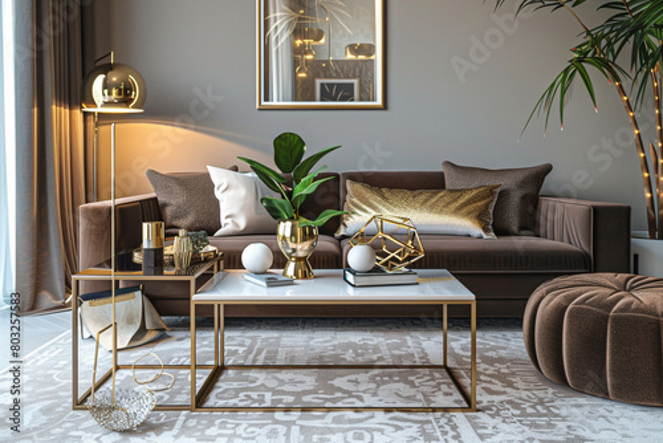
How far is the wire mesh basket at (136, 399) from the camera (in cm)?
190.0
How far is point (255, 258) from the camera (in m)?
2.32
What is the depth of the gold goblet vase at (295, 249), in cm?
227.6
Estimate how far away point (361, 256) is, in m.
2.23
